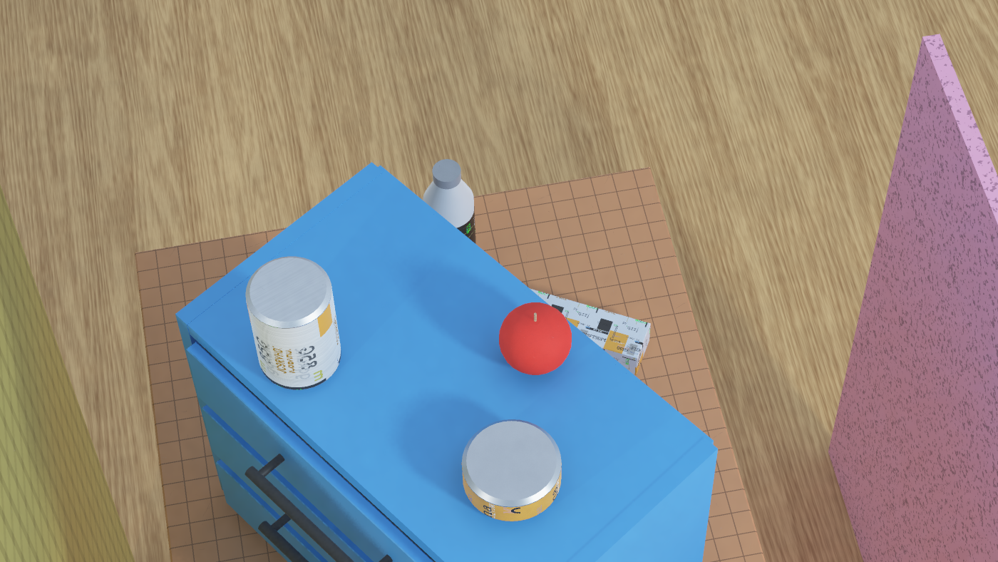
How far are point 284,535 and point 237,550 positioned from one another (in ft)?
0.34

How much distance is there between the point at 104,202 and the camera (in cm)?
340.1

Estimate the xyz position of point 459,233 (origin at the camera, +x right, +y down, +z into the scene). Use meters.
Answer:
(-0.037, -0.044, 1.971)

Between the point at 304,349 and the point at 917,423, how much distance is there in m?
1.07

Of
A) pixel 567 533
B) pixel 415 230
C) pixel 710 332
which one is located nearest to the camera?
pixel 567 533

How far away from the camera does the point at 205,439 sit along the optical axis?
2237 millimetres

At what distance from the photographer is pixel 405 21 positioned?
3603 mm

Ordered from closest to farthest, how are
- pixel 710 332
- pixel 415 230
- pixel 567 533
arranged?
1. pixel 567 533
2. pixel 415 230
3. pixel 710 332

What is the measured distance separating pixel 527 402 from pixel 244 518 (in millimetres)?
429

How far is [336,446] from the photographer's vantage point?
1.85m

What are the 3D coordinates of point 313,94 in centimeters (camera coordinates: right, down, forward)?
(-30.9, -31.1, 351.8)

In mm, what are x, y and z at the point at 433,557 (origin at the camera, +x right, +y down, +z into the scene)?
(-56, 235, 1796)

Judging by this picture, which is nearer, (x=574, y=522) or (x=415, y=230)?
(x=574, y=522)

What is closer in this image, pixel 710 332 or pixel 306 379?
pixel 306 379

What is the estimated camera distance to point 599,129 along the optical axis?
11.372 feet

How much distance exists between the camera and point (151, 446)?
10.325ft

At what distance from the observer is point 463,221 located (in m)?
2.26

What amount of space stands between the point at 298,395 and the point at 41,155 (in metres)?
1.71

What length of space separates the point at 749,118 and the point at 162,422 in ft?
4.94

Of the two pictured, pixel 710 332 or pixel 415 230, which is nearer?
pixel 415 230

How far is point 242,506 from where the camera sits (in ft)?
6.99

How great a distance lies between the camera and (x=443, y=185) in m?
2.22

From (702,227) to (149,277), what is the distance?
122.9 cm
